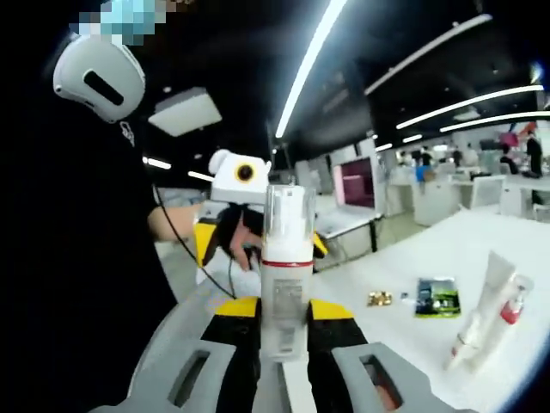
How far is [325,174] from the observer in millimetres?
4855

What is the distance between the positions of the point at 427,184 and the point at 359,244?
147.8 centimetres

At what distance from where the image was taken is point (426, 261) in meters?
0.446

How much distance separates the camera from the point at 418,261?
46.5 cm

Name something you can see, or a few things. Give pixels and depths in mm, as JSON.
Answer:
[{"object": "white pump bottle", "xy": [286, 284], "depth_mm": 94}]

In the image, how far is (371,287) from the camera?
0.438m

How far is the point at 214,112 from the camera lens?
7.925 feet

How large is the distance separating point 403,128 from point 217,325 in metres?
5.716

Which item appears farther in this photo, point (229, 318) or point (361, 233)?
point (361, 233)

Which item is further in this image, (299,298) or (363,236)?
(363,236)

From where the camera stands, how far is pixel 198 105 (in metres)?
2.064

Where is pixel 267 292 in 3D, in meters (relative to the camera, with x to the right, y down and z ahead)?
(-0.010, 0.043, 0.096)

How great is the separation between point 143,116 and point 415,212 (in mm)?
4507

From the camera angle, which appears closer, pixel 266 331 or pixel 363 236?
pixel 266 331

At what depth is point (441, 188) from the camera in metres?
1.824

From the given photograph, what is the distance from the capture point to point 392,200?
3.272m

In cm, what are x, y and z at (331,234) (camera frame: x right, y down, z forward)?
(16.3, 6.7, 63.5)

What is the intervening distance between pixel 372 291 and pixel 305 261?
1.429ft
